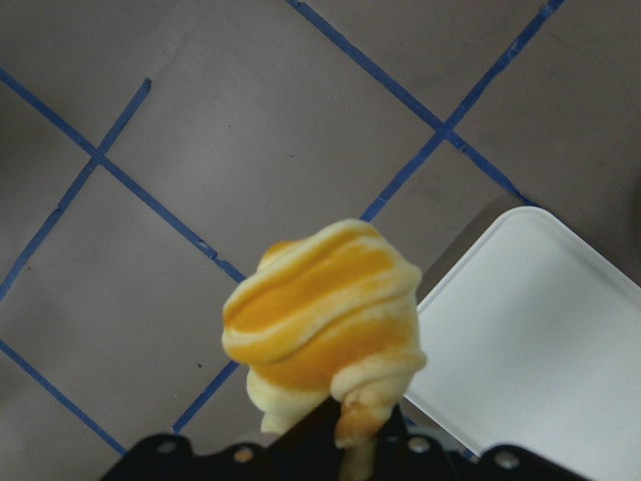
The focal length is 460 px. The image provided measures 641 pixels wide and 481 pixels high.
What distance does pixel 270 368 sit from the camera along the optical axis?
14.1 cm

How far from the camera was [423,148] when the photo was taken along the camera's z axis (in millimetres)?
432

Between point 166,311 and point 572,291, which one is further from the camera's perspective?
point 166,311

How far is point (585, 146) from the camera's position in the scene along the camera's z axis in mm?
415

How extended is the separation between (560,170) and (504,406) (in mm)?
235

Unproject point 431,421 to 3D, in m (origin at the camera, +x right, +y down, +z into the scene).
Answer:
(0.107, 0.188, 0.472)

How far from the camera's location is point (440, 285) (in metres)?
0.45

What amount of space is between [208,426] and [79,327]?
7.02 inches

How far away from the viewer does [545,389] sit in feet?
1.48

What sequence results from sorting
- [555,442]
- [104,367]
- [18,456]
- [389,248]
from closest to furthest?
[389,248] < [555,442] < [104,367] < [18,456]

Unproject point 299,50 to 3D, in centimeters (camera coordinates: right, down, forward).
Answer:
(-2.5, -17.4, 43.2)

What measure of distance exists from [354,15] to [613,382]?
42.4cm

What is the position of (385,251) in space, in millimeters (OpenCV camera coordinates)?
(18, 4, 143)

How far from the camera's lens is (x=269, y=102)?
1.453 feet

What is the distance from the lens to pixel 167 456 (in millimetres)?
97

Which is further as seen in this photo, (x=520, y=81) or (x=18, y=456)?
(x=18, y=456)

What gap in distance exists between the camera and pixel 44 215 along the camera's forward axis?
1.609ft

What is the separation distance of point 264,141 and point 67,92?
8.26 inches

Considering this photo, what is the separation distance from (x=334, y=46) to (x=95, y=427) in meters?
0.48

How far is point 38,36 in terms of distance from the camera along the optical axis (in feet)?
1.51

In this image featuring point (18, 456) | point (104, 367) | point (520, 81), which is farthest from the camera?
point (18, 456)

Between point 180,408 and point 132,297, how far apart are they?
0.13 metres

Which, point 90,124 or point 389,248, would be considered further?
point 90,124
